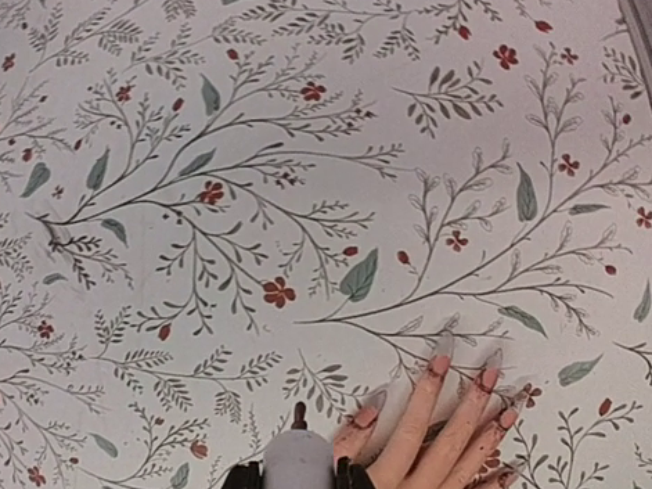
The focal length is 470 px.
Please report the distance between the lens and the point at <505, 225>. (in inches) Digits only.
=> 10.4
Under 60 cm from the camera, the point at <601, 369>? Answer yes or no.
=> yes
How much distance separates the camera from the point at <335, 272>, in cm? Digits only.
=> 27.6
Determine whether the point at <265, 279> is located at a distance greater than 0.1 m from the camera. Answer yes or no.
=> yes
